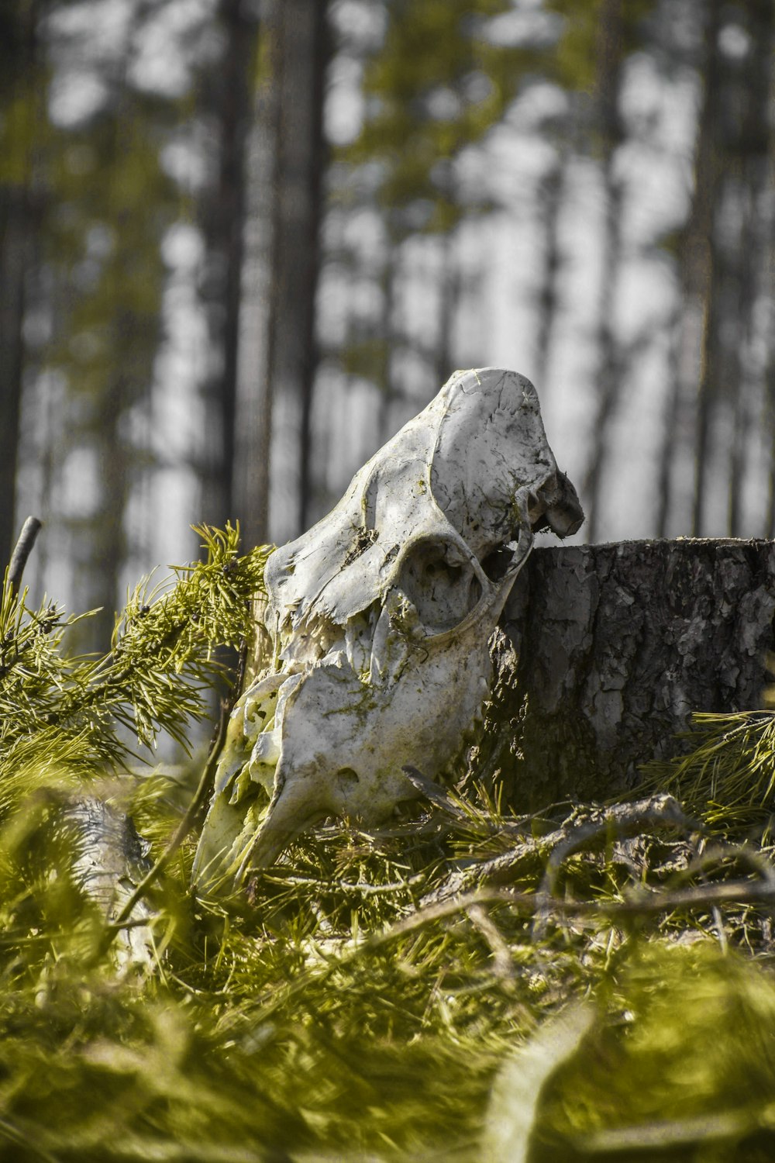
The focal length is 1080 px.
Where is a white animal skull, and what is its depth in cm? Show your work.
Position in the image: (386, 622)
Opposite edges: (229, 881), (528, 385)
Size in pixels = sqrt((528 - 229)^2 + (881 - 385)^2) = 579 px
True size: about 31.9 cm
Depth = focal length * true size / size in pixels = 1080 * 31.9 / 579 = 59.5 cm
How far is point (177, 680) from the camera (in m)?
0.673
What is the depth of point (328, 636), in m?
0.596
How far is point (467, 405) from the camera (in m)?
0.662
